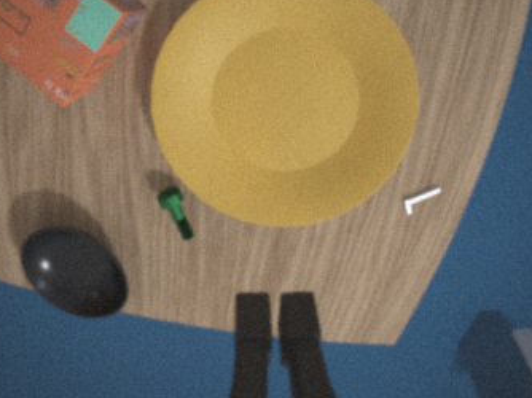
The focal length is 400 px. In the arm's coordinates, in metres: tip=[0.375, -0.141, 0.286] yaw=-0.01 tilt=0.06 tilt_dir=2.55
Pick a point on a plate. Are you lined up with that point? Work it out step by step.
Plate: pixel (284, 97)
Spot straight below the gripper: (265, 101)
Offset right in the image ≈ 0.015 m
Offset up in the image ≈ 0.003 m
Image right, in the arm's axes = (cos(yaw), sin(yaw)) = (cos(-0.01), sin(-0.01)) = (1.000, -0.010)
Image up, in the arm's axes = (-sin(yaw), cos(yaw)) = (0.010, 1.000)
Move = offset right × image right + offset up × image up = 0.015 × (1.000, -0.010) + 0.003 × (0.010, 1.000) = (0.015, 0.003) m
Target = tip + move = (0.375, -0.141) + (0.015, 0.003) = (0.390, -0.138) m
Distance to move = √(0.015² + 0.003²) = 0.015 m
Lined up (within 0.02 m)? 0.015 < 0.02, so yes
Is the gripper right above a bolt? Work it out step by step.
Bolt: pixel (179, 214)
Spot straight below the gripper: (265, 101)
Offset right in the image ≈ -0.074 m
Offset up in the image ≈ -0.100 m
Image right, in the arm's axes = (cos(yaw), sin(yaw)) = (cos(-0.01), sin(-0.01)) = (1.000, -0.010)
Image up, in the arm's axes = (-sin(yaw), cos(yaw)) = (0.010, 1.000)
Move = offset right × image right + offset up × image up = -0.074 × (1.000, -0.010) + (-0.100) × (0.010, 1.000) = (-0.075, -0.099) m
Target = tip + move = (0.375, -0.141) + (-0.075, -0.099) = (0.300, -0.240) m
Distance to move = √((-0.075)² + (-0.099)²) = 0.124 m
Lined up (within 0.02 m)? 0.124 ≥ 0.02, so no
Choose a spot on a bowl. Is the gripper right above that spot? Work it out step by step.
Bowl: pixel (75, 271)
Spot straight below the gripper: (265, 101)
Offset right in the image ≈ -0.202 m
Offset up in the image ≈ -0.189 m
Image right, in the arm's axes = (cos(yaw), sin(yaw)) = (cos(-0.01), sin(-0.01)) = (1.000, -0.010)
Image up, in the arm's axes = (-sin(yaw), cos(yaw)) = (0.010, 1.000)
Move = offset right × image right + offset up × image up = -0.202 × (1.000, -0.010) + (-0.189) × (0.010, 1.000) = (-0.204, -0.187) m
Target = tip + move = (0.375, -0.141) + (-0.204, -0.187) = (0.171, -0.328) m
Distance to move = √((-0.204)² + (-0.187)²) = 0.277 m
Lined up (within 0.02 m)? 0.277 ≥ 0.02, so no
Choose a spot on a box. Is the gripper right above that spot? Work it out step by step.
Box: pixel (59, 21)
Spot straight below the gripper: (265, 101)
Offset right in the image ≈ -0.137 m
Offset up in the image ≈ 0.075 m
Image right, in the arm's axes = (cos(yaw), sin(yaw)) = (cos(-0.01), sin(-0.01)) = (1.000, -0.010)
Image up, in the arm's axes = (-sin(yaw), cos(yaw)) = (0.010, 1.000)
Move = offset right × image right + offset up × image up = -0.137 × (1.000, -0.010) + 0.075 × (0.010, 1.000) = (-0.136, 0.076) m
Target = tip + move = (0.375, -0.141) + (-0.136, 0.076) = (0.239, -0.065) m
Distance to move = √((-0.136)² + 0.076²) = 0.156 m
Lined up (within 0.02 m)? 0.156 ≥ 0.02, so no
